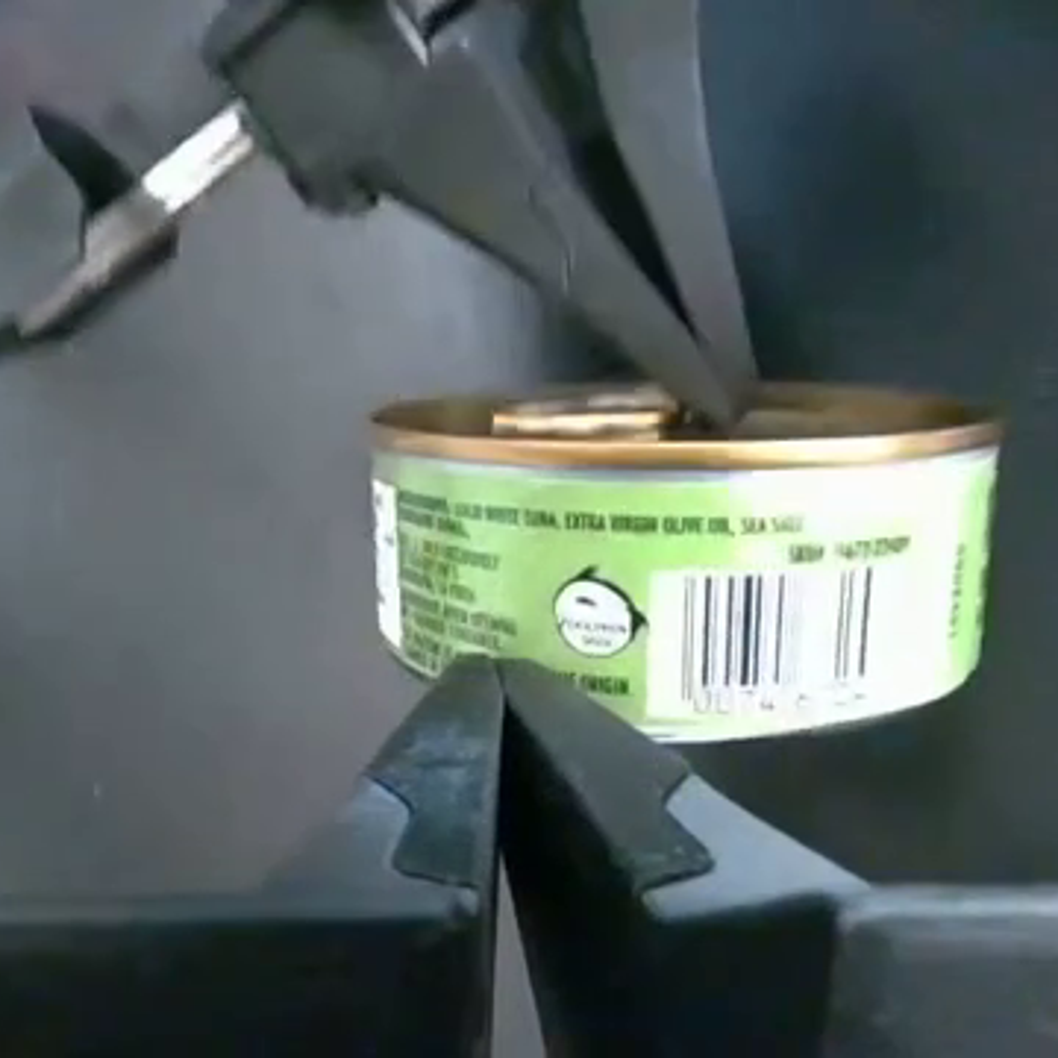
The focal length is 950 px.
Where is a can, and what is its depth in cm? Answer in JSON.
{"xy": [736, 574], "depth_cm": 11.7}
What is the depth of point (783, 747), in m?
0.164
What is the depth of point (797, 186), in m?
0.190
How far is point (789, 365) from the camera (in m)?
0.181
